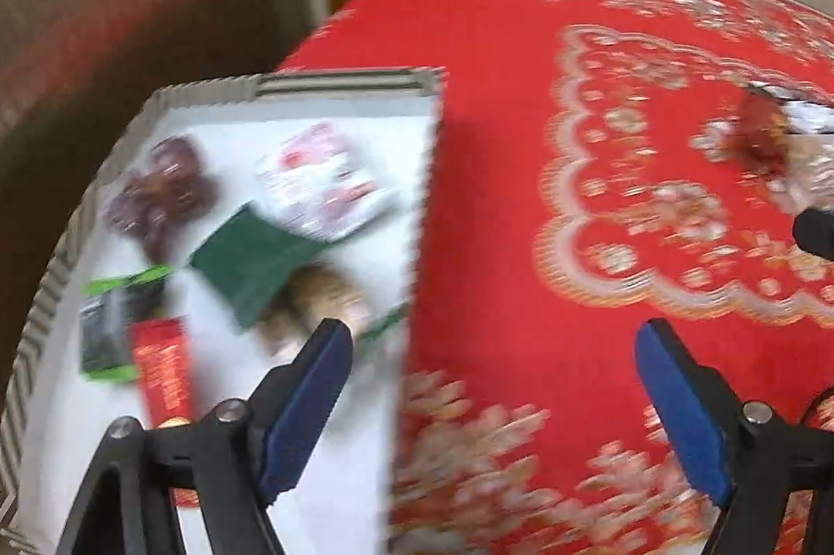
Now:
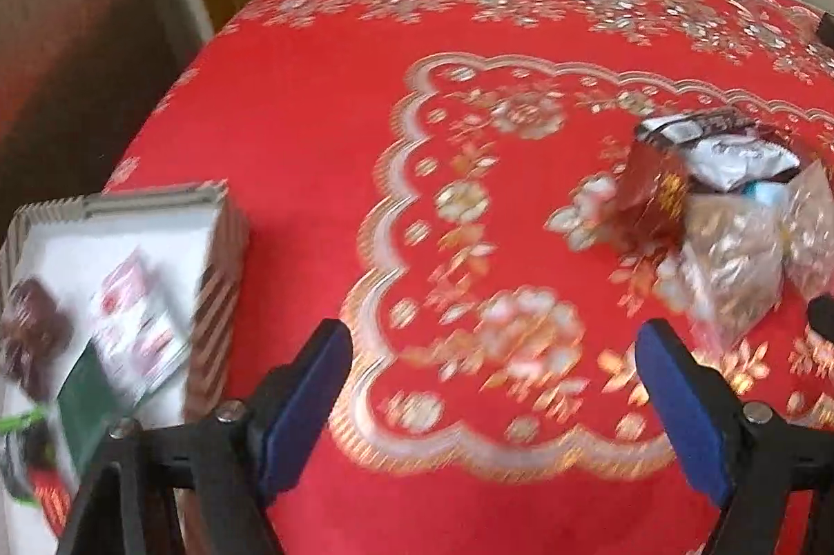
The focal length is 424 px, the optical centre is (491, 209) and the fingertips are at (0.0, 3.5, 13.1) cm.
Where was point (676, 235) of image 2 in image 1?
[781, 159]
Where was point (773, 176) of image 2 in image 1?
out of view
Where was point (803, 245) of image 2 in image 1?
out of view
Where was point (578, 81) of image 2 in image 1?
[692, 57]
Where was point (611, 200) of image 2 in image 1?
[731, 135]
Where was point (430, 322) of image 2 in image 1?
[616, 194]
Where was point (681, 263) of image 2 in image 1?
[785, 182]
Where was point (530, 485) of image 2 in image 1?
[707, 320]
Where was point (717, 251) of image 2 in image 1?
[814, 165]
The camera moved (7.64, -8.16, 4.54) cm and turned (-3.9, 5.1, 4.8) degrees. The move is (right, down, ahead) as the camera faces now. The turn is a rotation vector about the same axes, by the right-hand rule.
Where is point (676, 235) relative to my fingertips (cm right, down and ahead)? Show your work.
Same point in image 1: (781, 159)
Lens distortion: too large to triangulate
Depth ~ 21.0 cm
Right of the camera ~ 9.9 cm
Down from the camera ~ 1.4 cm
From the fingertips = (right, down, depth) - fingertips = (9.9, 1.4, 21.0) - (0.0, 3.5, 13.1) = (9.9, -2.1, 7.9) cm
Between the fingers? no
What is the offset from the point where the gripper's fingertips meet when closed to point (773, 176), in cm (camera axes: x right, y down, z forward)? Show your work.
Same point in image 1: out of view, so can't triangulate
Depth ~ 21.7 cm
Right of the camera ~ 17.3 cm
Down from the camera ~ -2.0 cm
From the fingertips = (right, down, depth) - fingertips = (17.3, -2.0, 21.7) - (0.0, 3.5, 13.1) = (17.3, -5.5, 8.6) cm
Between the fingers? no
